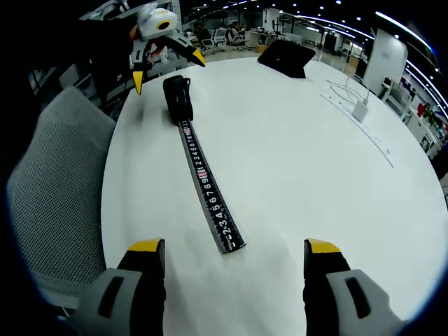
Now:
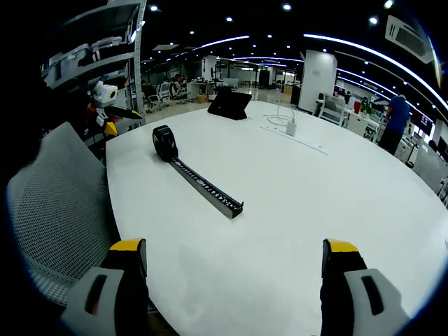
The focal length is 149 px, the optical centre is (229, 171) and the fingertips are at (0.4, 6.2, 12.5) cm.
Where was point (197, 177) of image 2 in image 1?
[198, 153]
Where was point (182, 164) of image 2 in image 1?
[191, 132]
